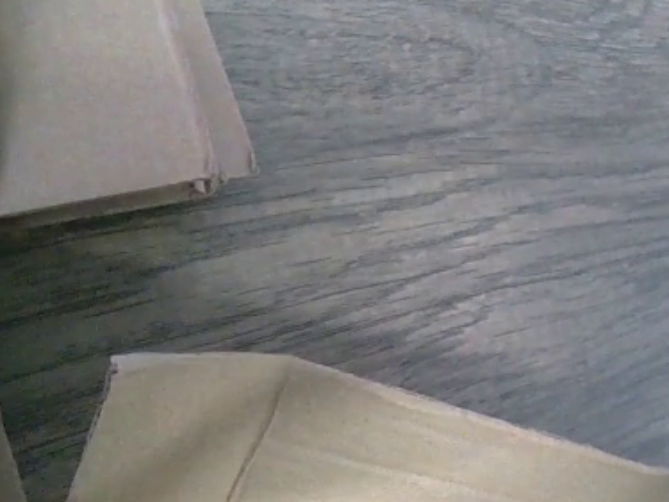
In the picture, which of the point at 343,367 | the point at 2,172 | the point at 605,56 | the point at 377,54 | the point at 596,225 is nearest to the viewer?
the point at 2,172

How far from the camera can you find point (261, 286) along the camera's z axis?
0.568 ft

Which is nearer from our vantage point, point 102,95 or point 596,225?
point 102,95

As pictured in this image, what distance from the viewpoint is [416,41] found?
213mm

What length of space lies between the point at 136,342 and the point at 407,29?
120 millimetres

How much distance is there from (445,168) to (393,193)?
0.021m

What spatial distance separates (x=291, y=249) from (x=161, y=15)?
0.061 meters

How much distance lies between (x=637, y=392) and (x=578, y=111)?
9.9 cm

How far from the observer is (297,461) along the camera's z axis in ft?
0.476

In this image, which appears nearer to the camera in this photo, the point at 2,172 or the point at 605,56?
the point at 2,172

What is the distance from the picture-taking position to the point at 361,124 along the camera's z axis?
197mm

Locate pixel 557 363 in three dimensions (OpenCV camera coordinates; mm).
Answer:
(70, 35, 210)

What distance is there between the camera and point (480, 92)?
0.722 ft

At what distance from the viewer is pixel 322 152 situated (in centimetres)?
18.9

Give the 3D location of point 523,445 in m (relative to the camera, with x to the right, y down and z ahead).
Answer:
(0.046, 0.047, 0.163)

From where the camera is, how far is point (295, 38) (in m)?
0.194

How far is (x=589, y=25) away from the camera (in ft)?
0.824

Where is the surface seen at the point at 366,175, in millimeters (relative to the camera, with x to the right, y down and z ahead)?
(9, -20, 194)

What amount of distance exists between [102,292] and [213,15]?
0.247 feet

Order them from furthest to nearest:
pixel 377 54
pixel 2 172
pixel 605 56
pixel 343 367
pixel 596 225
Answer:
pixel 605 56 → pixel 596 225 → pixel 377 54 → pixel 343 367 → pixel 2 172

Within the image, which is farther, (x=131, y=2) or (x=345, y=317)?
(x=345, y=317)

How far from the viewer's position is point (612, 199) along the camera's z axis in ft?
0.780

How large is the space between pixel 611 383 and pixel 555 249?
4.8cm
